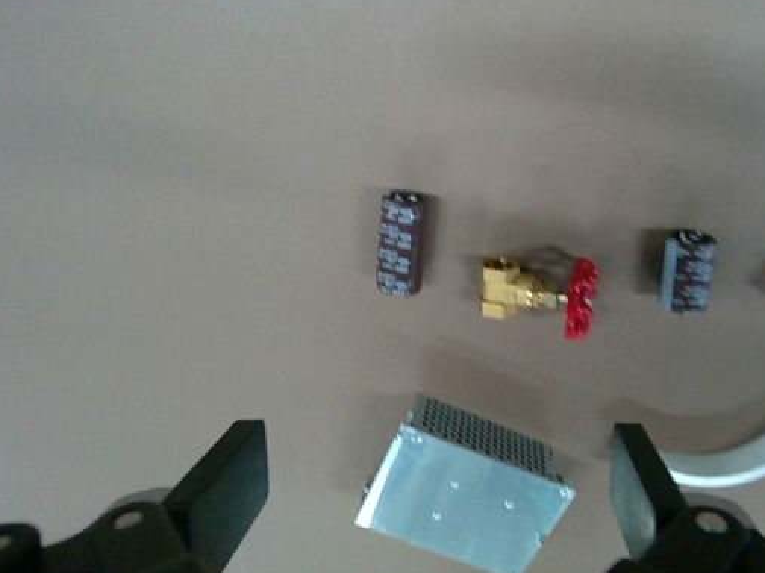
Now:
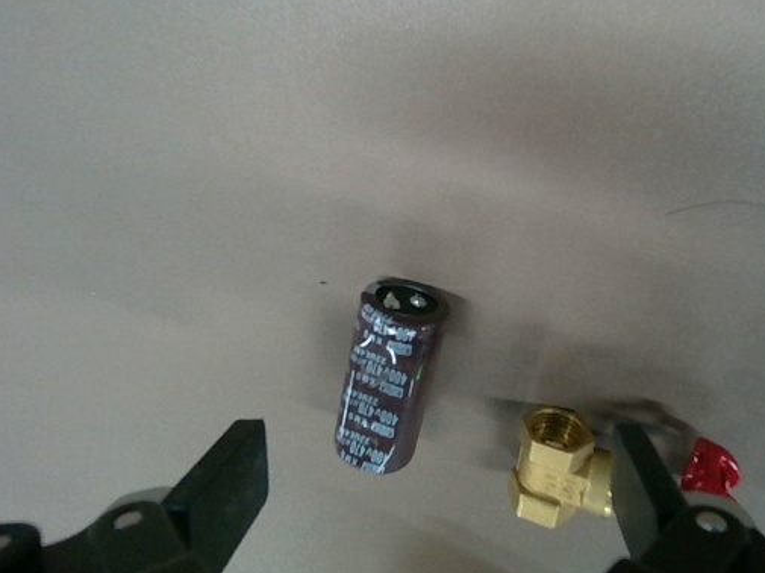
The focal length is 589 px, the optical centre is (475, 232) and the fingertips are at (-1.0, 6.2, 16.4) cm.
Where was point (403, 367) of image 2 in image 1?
[409, 231]
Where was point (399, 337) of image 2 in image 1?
[404, 214]
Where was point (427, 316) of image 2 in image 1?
[419, 203]
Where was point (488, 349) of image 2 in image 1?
[457, 226]
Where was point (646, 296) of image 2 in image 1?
[540, 184]
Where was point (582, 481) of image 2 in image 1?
[514, 288]
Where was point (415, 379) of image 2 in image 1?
[416, 238]
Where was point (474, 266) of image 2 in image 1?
[442, 177]
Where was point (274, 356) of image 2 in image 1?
[337, 244]
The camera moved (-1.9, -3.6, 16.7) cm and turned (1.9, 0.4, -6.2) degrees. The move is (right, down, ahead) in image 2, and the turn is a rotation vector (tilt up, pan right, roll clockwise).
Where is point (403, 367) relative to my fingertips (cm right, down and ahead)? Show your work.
Same point in image 1: (409, 231)
Lens distortion: small
Corrected for the turn = (409, 231) rotated by (-1.9, -0.4, 6.2) degrees = (404, 243)
Parallax in y = 243 − 367 = -124 px
Pixels from centre = 243 − 232 = 11 px
Depth = (focal length × move down − pixels from centre × move ahead) ÷ parallax = (589 × (-3.6) − 11 × 16.7) ÷ (-124) = (-2120.4 − 183.7) ÷ (-124) = -2304.1 ÷ (-124) = 18.6 cm
Right of the camera = (x − centre x) × depth ÷ focal length = (403 − 475) × 18.6 ÷ 589 = -2.3 cm
Down from the camera = (y − centre y) × depth ÷ focal length = (367 − 232) × 18.6 ÷ 589 = 4.3 cm
Offset = (right, down, depth) − fingertips = (-2.3, 4.3, 18.6) − (-1.0, 6.2, 16.4) = (-1.3, -1.9, 2.2) cm
Is that point where the fingertips would close? no
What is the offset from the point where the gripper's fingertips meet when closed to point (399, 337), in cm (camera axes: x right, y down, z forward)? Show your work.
Same point in image 1: (404, 214)
Lens distortion: small
Corrected for the turn = (404, 214) rotated by (-1.9, -0.4, 6.2) degrees = (401, 226)
Parallax in y = 226 − 337 = -111 px
Pixels from centre = 226 − 232 = -6 px
Depth = (focal length × move down − pixels from centre × move ahead) ÷ parallax = (589 × (-3.6) − (-6) × 16.7) ÷ (-111) = (-2120.4 − (-100.2)) ÷ (-111) = -2020.2 ÷ (-111) = 18.2 cm
Right of the camera = (x − centre x) × depth ÷ focal length = (399 − 475) × 18.2 ÷ 589 = -2.3 cm
Down from the camera = (y − centre y) × depth ÷ focal length = (337 − 232) × 18.2 ÷ 589 = 3.2 cm
Offset = (right, down, depth) − fingertips = (-2.3, 3.2, 18.2) − (-1.0, 6.2, 16.4) = (-1.3, -3.0, 1.8) cm
Is that point where the fingertips would close? no
